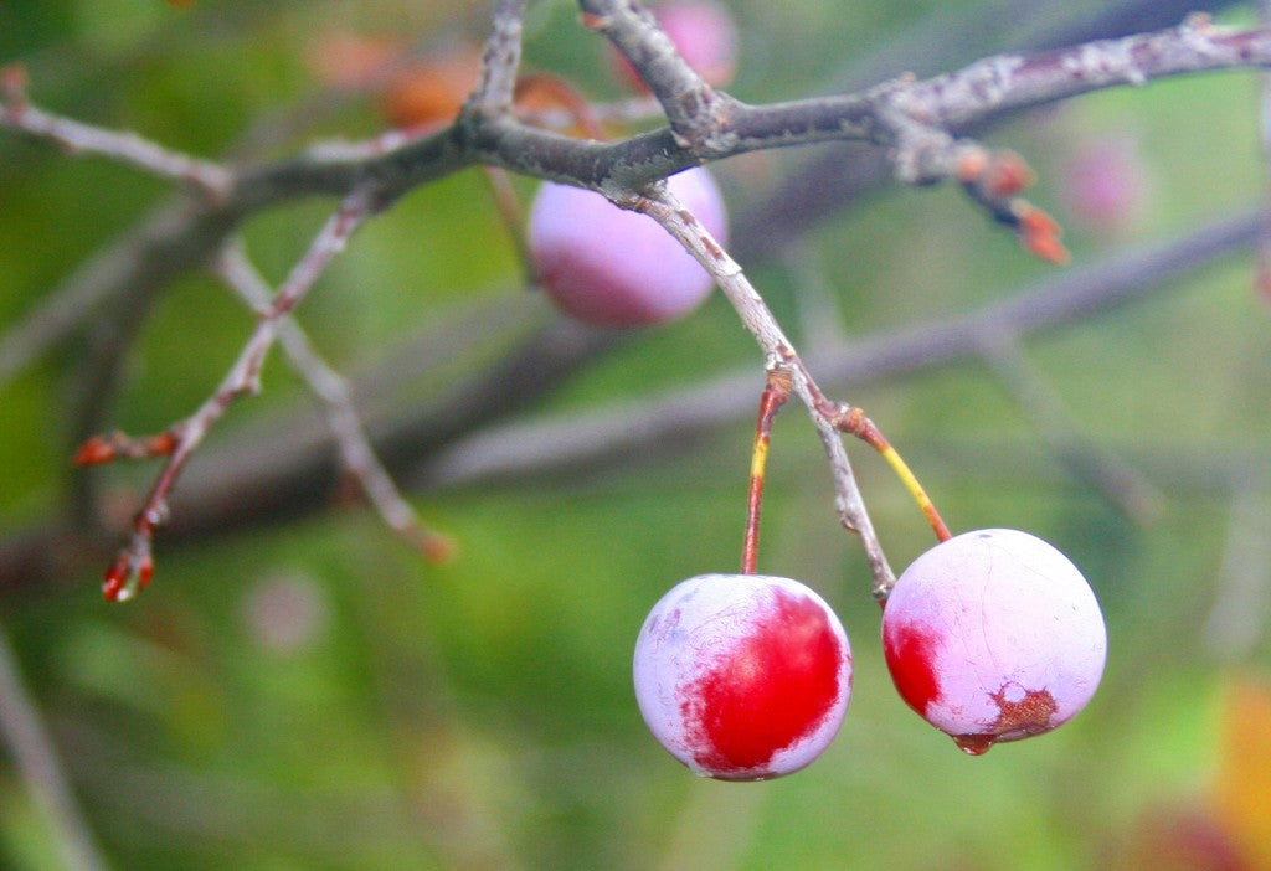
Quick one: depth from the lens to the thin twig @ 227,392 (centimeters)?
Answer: 18.4 centimeters or so.
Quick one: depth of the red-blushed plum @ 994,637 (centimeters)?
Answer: 15.6 centimeters or so.
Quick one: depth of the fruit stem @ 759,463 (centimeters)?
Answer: 14.9 centimeters or so.
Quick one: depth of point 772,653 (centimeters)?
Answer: 15.5 centimeters or so.
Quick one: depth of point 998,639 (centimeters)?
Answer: 15.6 centimeters or so.
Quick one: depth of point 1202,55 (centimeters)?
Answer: 12.9 centimeters or so.
